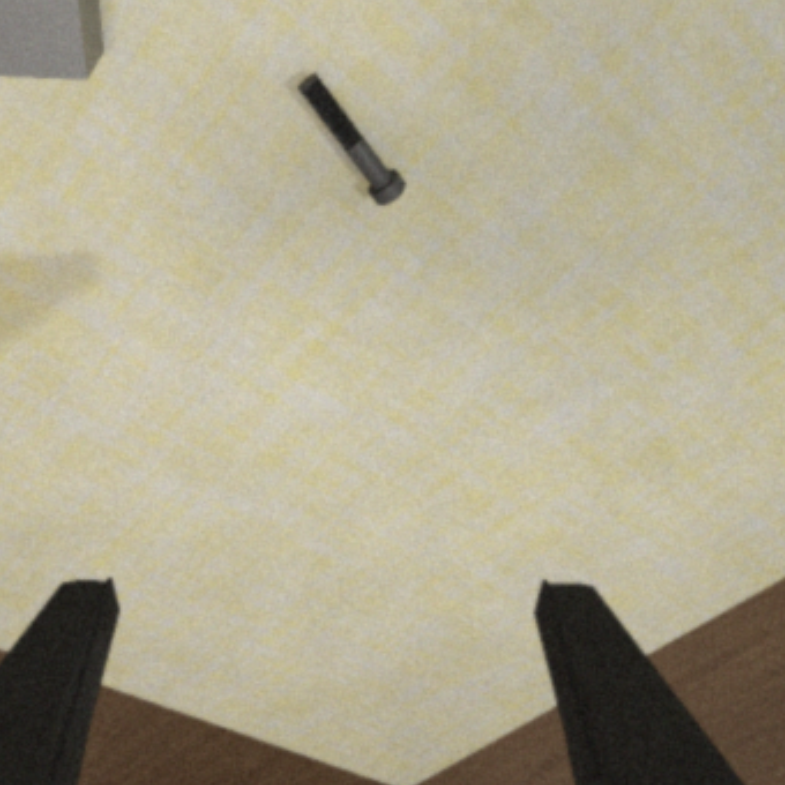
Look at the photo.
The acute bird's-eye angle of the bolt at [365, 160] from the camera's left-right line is 57°.
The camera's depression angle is 49°.
